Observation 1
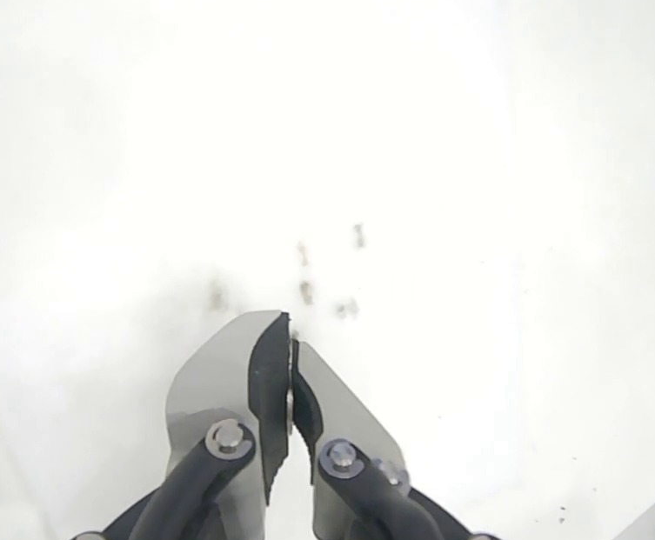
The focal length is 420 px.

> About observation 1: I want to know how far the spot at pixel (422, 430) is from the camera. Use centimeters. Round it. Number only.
18
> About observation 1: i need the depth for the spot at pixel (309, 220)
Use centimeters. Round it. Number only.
15
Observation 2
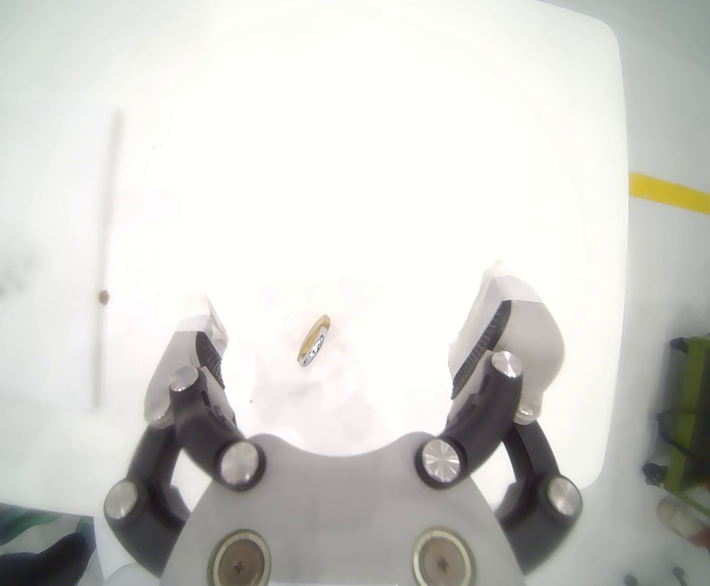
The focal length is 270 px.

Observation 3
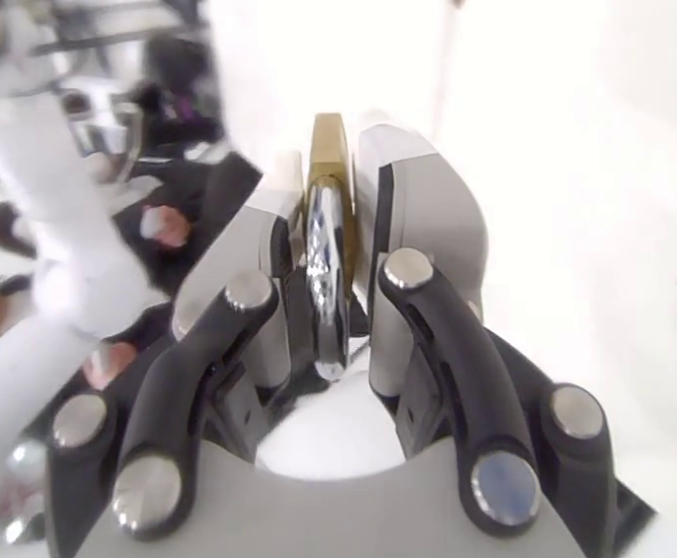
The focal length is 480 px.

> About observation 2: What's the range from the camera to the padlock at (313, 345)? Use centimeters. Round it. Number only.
27
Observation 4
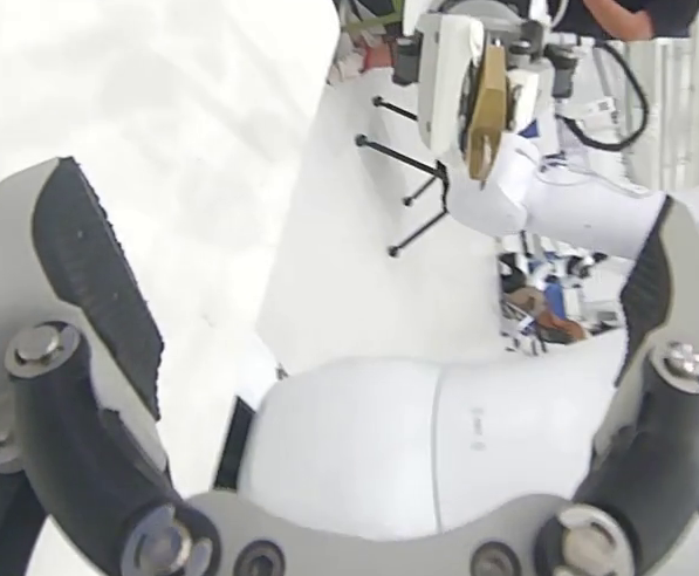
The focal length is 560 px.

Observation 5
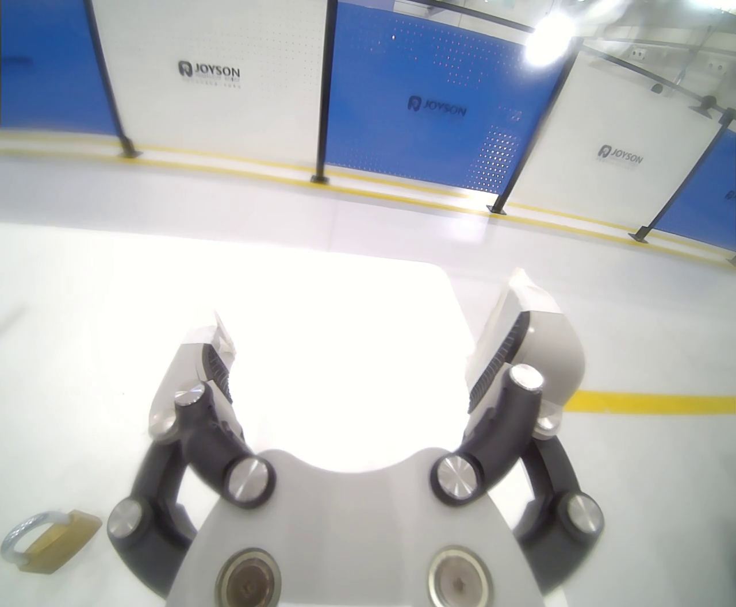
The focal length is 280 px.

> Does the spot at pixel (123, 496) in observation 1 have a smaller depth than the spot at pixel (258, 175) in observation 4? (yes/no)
Yes
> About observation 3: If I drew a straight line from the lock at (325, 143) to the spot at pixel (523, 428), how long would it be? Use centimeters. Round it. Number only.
8
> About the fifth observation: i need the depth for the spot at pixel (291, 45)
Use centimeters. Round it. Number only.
162
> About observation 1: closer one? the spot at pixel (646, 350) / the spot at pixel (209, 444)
spot at pixel (209, 444)
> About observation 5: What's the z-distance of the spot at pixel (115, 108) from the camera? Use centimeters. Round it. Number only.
185
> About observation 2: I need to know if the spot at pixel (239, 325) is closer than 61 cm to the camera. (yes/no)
Yes
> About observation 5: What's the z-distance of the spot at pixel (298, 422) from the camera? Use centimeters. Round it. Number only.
27
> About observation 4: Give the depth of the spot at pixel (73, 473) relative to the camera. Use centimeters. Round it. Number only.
7
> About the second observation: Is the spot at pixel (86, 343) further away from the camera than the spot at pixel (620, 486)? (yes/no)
No
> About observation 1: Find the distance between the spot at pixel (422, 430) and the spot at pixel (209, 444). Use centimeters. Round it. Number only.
13
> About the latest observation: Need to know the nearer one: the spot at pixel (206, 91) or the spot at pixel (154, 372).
spot at pixel (154, 372)
